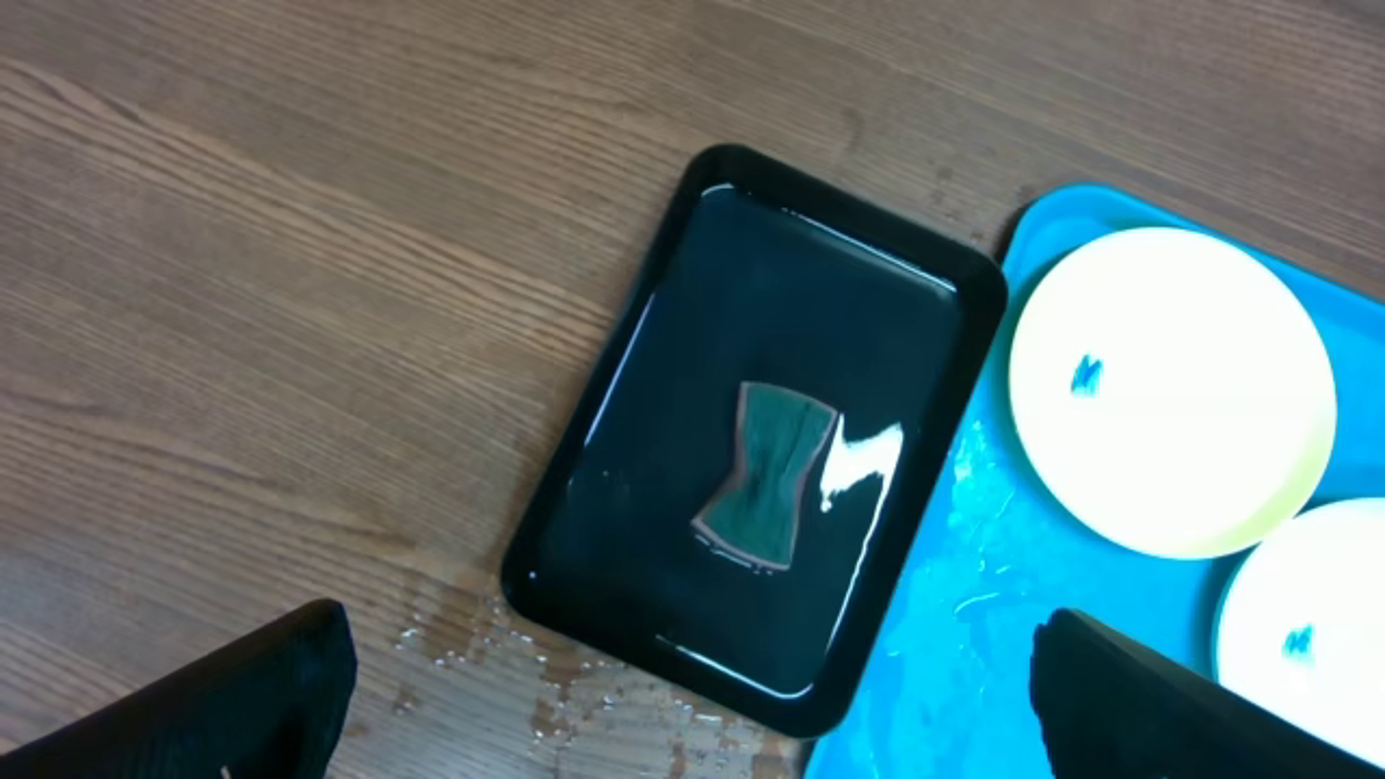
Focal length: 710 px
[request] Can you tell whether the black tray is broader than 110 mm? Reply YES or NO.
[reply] YES.
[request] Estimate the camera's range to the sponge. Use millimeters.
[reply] Approximately 392 mm.
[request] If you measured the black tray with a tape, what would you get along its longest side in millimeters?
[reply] Around 279 mm long.
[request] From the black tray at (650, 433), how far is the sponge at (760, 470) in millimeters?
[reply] They're about 65 mm apart.
